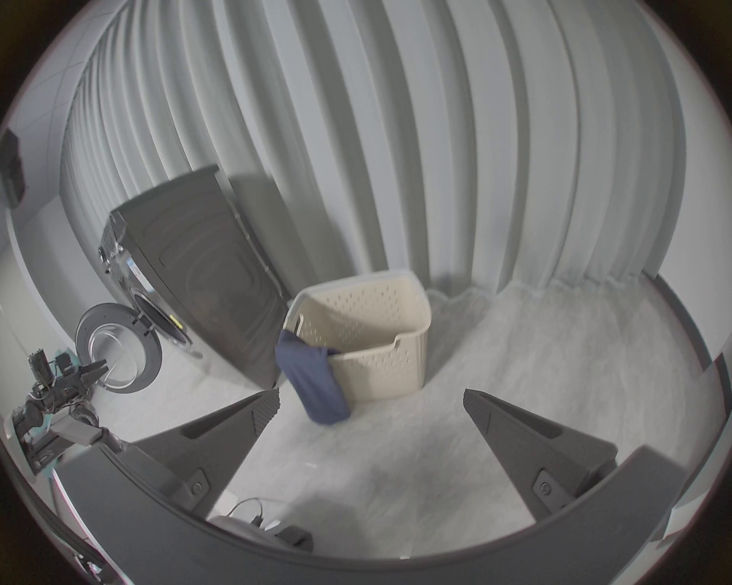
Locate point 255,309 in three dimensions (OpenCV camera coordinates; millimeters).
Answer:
(-435, 67, 710)

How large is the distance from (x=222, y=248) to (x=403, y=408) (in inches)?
31.96

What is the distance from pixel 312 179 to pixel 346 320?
1.856 ft

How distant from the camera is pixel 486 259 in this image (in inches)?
30.35

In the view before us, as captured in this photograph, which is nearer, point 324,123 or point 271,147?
point 324,123

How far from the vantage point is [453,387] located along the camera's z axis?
60.1cm

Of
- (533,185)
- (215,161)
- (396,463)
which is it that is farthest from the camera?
(215,161)

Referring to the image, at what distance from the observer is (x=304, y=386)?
0.466 m

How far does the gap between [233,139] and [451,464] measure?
4.389 feet

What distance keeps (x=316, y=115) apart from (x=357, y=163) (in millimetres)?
211

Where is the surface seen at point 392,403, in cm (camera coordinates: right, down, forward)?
(8.9, 37.9, 61.5)

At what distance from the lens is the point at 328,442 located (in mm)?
552

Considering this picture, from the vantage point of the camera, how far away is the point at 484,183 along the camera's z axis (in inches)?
23.38

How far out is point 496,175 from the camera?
54.5cm

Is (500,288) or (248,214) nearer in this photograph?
(248,214)

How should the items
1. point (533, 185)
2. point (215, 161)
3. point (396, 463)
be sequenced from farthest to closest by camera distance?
1. point (215, 161)
2. point (533, 185)
3. point (396, 463)

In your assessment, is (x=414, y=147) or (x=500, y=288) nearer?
(x=414, y=147)

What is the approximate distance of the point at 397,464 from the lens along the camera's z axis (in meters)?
0.461

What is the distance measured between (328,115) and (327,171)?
7.66 inches

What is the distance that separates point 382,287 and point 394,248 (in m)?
0.249

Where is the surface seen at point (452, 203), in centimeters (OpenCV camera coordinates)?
(29.8, -30.7, 62.4)

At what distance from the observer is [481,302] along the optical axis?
84.5 cm

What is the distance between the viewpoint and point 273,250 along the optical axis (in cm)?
86.1
